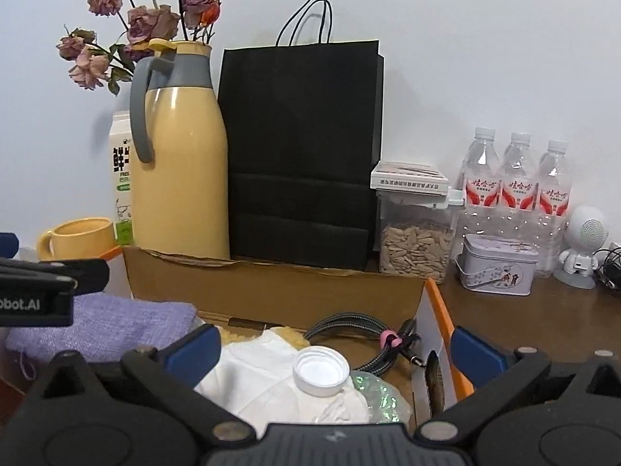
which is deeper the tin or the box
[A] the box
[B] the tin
B
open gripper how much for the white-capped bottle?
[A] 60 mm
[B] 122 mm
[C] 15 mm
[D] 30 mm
D
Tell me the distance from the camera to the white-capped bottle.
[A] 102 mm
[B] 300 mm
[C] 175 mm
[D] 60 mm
C
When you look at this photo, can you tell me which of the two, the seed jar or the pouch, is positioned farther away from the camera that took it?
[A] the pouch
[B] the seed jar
B
